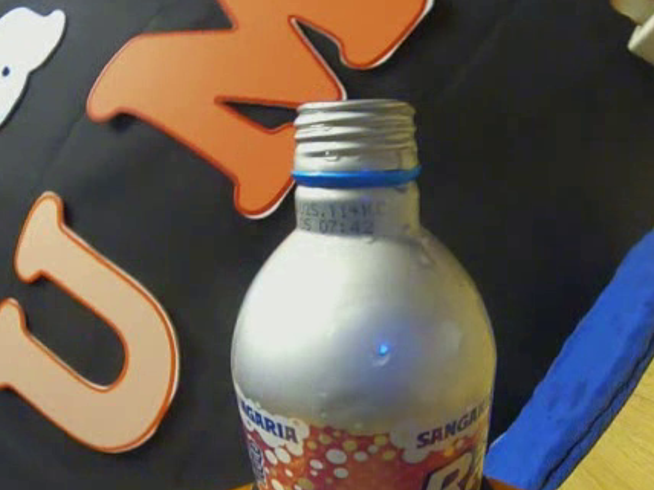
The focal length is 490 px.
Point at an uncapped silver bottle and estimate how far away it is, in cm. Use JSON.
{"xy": [361, 365], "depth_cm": 8.5}
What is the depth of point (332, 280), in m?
0.089
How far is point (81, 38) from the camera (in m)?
0.562
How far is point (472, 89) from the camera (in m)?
0.547
